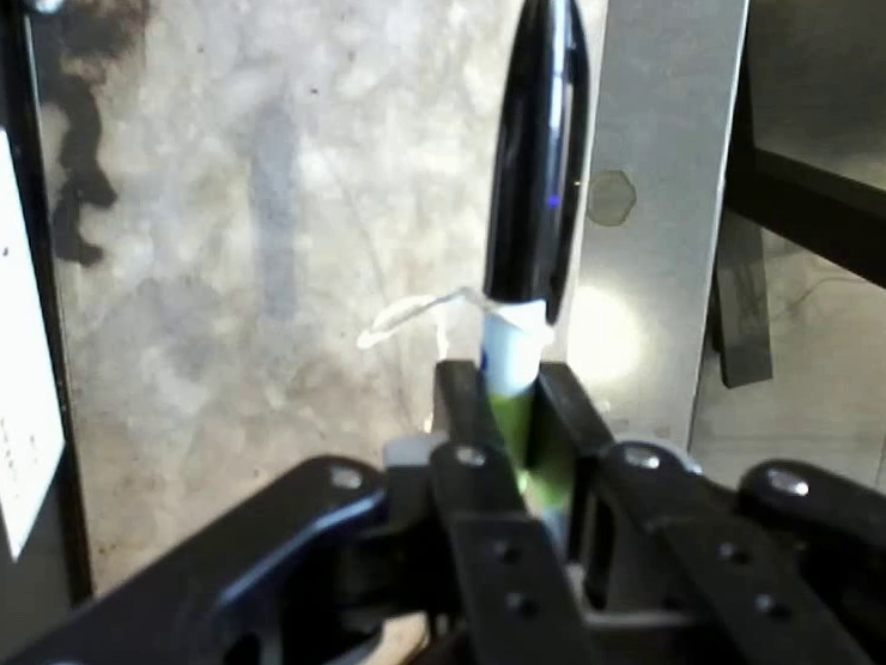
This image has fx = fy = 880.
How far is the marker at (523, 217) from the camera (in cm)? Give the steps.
True size ~ 1.5 cm
Edge pixels: (490, 213), (574, 225)
Size in pixels = sqrt((574 - 490)**2 + (225 - 213)**2) = 85 px
Distance = focal length * true size / size in pixels = 880 * 1.5 / 85 = 15.5 cm
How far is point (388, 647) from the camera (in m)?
0.33
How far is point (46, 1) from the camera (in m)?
0.24
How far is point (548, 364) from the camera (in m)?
0.17
